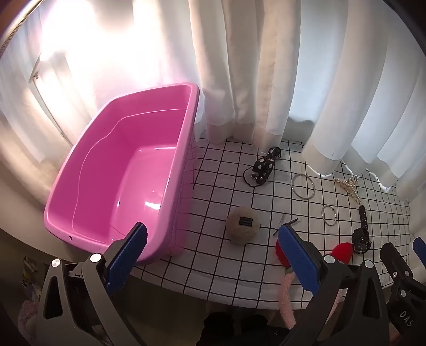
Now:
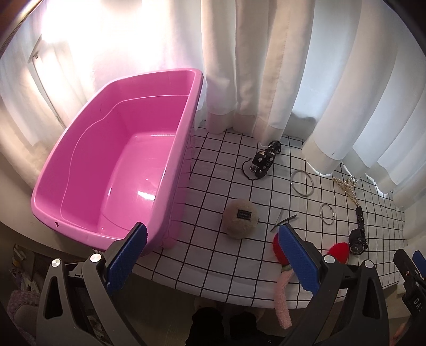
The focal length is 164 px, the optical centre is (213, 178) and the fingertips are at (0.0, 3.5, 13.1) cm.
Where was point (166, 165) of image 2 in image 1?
[169, 176]
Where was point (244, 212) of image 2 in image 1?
[246, 219]
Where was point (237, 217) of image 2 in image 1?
[240, 224]
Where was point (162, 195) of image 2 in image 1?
[166, 204]
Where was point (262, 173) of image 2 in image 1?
[263, 180]
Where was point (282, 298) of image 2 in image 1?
[286, 299]
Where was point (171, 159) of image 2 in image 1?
[174, 170]
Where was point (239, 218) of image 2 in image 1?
[241, 224]
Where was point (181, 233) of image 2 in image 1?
[187, 241]
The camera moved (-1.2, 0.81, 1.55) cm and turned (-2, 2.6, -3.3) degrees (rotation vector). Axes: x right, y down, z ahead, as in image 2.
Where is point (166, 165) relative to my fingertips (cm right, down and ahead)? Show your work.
Same point in image 1: (169, 176)
Lens distortion: small
Corrected for the turn = (169, 176) rotated by (2, -2.6, 3.3) degrees = (161, 167)
Parallax in x = 161 − 166 = -5 px, too small to triangulate
Estimated depth ≈ 15.9 cm
Right of the camera = (x − centre x) × depth ÷ focal length = (166 − 213) × 15.9 ÷ 164 = -4.6 cm
Down from the camera = (y − centre y) × depth ÷ focal length = (165 − 178) × 15.9 ÷ 164 = -1.3 cm
Offset = (right, down, depth) − fingertips = (-4.6, -1.3, 15.9) − (0.0, 3.5, 13.1) = (-4.6, -4.8, 2.8) cm
If I closed now, would that point be between the fingertips? no
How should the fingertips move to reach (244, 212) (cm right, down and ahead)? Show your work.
Same point in image 1: (246, 219)
Lens distortion: small
Corrected for the turn = (246, 219) rotated by (2, -2.6, 3.3) degrees = (236, 214)
Parallax in x = 236 − 244 = -8 px, too small to triangulate
Estimated depth ≈ 28.7 cm
Right of the camera ≈ 5.6 cm
Down from the camera ≈ 6.2 cm
Offset = (right, down, depth) − fingertips = (5.6, 6.2, 28.7) − (0.0, 3.5, 13.1) = (5.6, 2.7, 15.6) cm
If I closed now, would that point be between the fingertips? no
